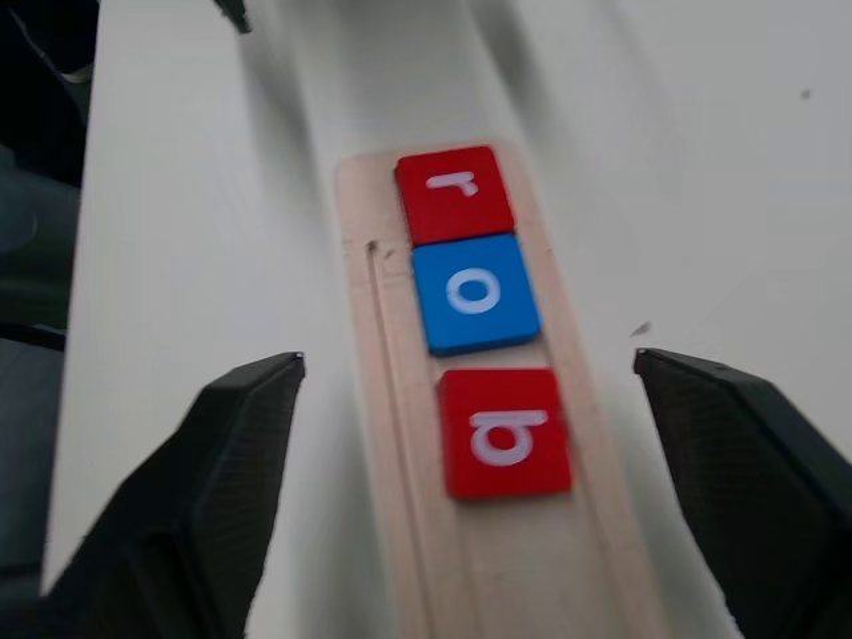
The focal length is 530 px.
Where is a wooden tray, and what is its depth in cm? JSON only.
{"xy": [551, 566], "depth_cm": 11.0}
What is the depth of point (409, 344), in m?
0.128
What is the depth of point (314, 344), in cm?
13.6
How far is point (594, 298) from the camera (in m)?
0.141
